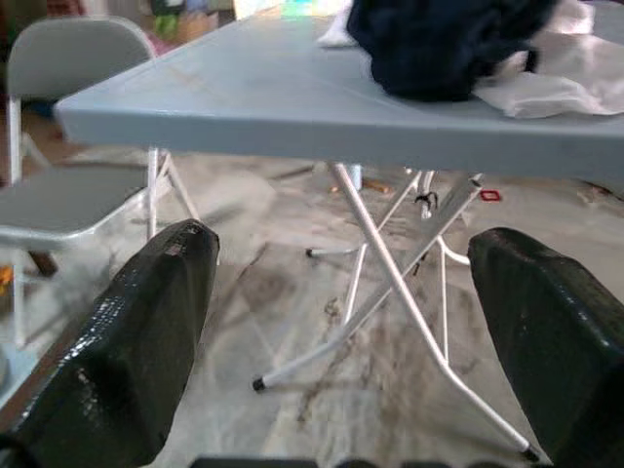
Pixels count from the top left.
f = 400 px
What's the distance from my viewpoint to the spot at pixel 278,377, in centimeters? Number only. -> 94.0
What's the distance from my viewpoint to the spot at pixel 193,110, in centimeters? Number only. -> 40.1
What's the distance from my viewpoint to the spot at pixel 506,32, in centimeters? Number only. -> 36.7
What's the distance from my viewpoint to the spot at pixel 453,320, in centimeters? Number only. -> 107.1
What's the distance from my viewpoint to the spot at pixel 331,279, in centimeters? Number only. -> 123.4
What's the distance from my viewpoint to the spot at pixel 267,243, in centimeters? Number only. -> 140.3
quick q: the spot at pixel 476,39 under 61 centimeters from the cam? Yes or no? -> yes
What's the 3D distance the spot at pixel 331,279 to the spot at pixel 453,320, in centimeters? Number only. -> 37.3
